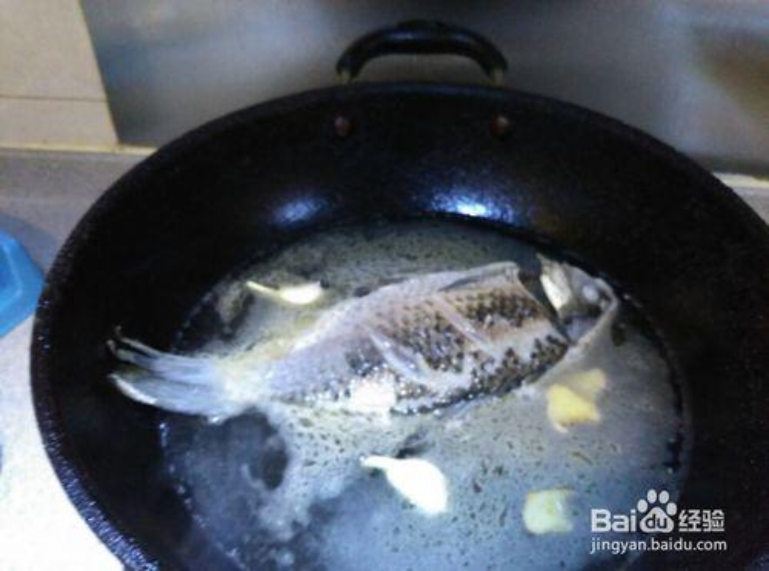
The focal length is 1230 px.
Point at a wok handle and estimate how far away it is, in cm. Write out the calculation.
Pixel: (422, 45)
Endpoints: (345, 50), (496, 46)
Apparent size = √((496 − 345)² + (50 − 46)²) = 151 px
True size ≈ 9.5 cm
Distance = focal length × true size / apparent size = 1230 × 9.5 / 151 = 77.4 cm
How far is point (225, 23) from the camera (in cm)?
82.8
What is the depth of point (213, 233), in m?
0.795
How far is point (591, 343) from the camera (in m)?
0.741
